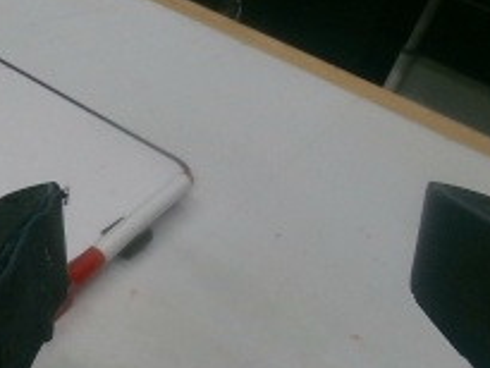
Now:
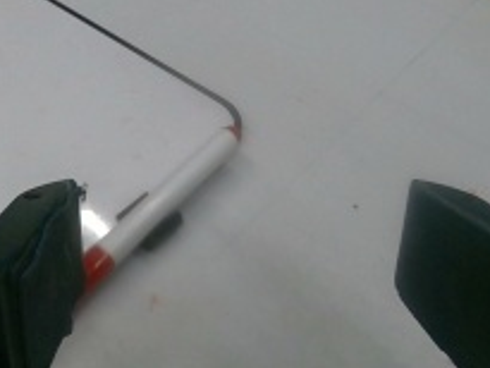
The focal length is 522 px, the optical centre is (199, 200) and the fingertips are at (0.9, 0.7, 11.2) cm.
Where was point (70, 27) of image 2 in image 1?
[49, 98]
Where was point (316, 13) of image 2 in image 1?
[239, 103]
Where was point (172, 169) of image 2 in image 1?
[141, 201]
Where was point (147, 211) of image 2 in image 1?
[124, 229]
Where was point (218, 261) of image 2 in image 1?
[180, 268]
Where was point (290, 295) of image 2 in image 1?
[237, 291]
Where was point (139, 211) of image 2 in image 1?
[118, 229]
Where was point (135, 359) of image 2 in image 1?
[122, 331]
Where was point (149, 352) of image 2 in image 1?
[133, 326]
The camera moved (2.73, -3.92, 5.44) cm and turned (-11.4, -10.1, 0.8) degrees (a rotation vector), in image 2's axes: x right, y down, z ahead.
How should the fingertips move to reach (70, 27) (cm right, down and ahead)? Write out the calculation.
In image 1: (49, 98)
Lens distortion: small
Without the rotation = (49, 98) rotated by (11.4, 10.1, -0.8) degrees = (137, -9)
Shift in x = 137 − 70 = 67 px
Pixels from centre = 137 − 199 = -62 px
Depth = (focal length × move right − pixels from centre × move ahead) / shift = (522 × 2.73 − (-62) × 5.44) / 67 = (1425.06 − (-337.28)) / 67 = 1762.34 / 67 = 26.3 cm
Right of the camera = (x − centre x) × depth / focal length = (70 − 199) × 26.3 / 522 = -6.5 cm
Down from the camera = (y − centre y) × depth / focal length = (27 − 200) × 26.3 / 522 = -8.7 cm
From the fingertips = (right, down, depth) − fingertips = (-6.5, -8.7, 26.3) − (0.9, 0.7, 11.2) = (-7.4, -9.4, 15.1) cm
Would the fingertips close on that exact spot? no
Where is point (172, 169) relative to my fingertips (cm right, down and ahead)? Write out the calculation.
In image 1: (141, 201)
Lens distortion: small
Without the rotation = (141, 201) rotated by (11.4, 10.1, -0.8) degrees = (233, 96)
Shift in y = 96 − 169 = -73 px
Pixels from centre = 96 − 200 = -104 px
Depth = (focal length × move down − pixels from centre × move ahead) / shift = (522 × (-3.92) − (-104) × 5.44) / (-73) = (-2046.24 − (-565.76)) / (-73) = -1480.48 / (-73) = 20.3 cm
Right of the camera = (x − centre x) × depth / focal length = (172 − 199) × 20.3 / 522 = -1.1 cm
Down from the camera = (y − centre y) × depth / focal length = (169 − 200) × 20.3 / 522 = -1.2 cm
From the fingertips = (right, down, depth) − fingertips = (-1.1, -1.2, 20.3) − (0.9, 0.7, 11.2) = (-2.0, -1.9, 9.1) cm
Would the fingertips close on that exact spot? no
